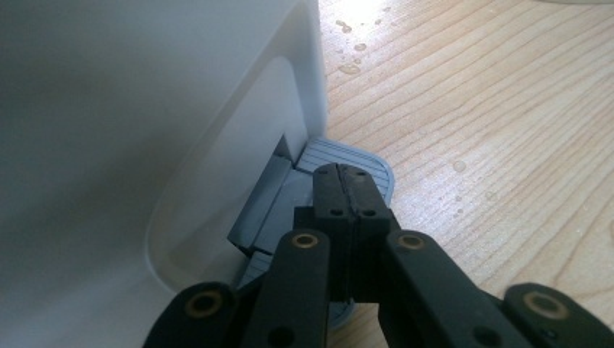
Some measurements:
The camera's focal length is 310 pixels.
Query: Which of the surface at (416, 205) or the surface at (261, 144) is the shorter distance from the camera?
Result: Should be the surface at (261, 144).
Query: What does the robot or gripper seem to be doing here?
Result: Pressing or reaching for a ribbed pedal
Query: Which is the more faraway one, the ribbed grey pedal at pixel (348, 161) or the surface at (341, 36)?
Result: That's the surface at (341, 36).
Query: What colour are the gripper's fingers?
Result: The gripper's fingers are black.
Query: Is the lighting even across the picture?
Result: No, the left side is in shadow while the upper right is brightly lit.
Query: How far does the surface at (281, 105) lie from the point of view of this shot in centimeters?
Result: Looks like 10.0 cm.
